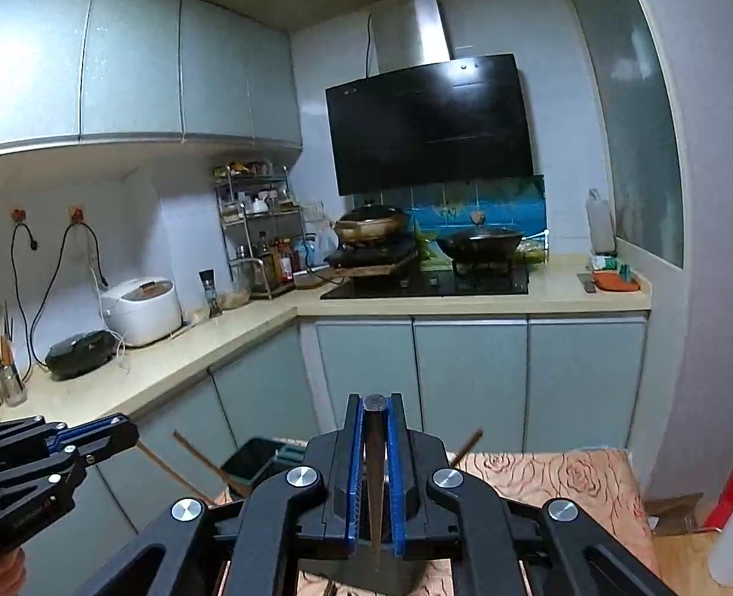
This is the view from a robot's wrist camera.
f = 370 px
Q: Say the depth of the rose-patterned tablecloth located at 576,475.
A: 0.442 m
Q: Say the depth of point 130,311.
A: 1.019 m
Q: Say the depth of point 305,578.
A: 0.355 m
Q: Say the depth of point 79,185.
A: 1.089 m
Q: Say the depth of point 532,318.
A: 1.005 m
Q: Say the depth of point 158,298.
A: 1.087 m
